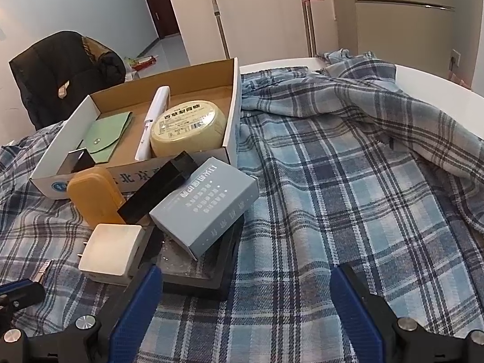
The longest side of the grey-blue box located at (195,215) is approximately 63 mm.
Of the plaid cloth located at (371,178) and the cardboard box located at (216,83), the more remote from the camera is the cardboard box.
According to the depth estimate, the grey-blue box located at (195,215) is 173 mm from the camera.
